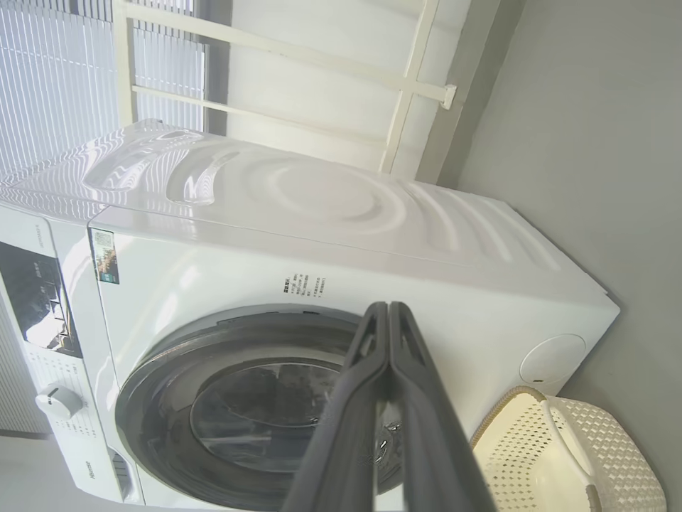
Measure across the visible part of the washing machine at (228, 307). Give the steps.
Actual span ~ 80.9 cm
Edge pixels: (34, 384), (497, 201)
Span in the image = sqrt((497 - 34)**2 + (384 - 201)**2) = 498 px
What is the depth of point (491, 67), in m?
0.899
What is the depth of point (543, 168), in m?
0.696
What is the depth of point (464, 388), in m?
0.510
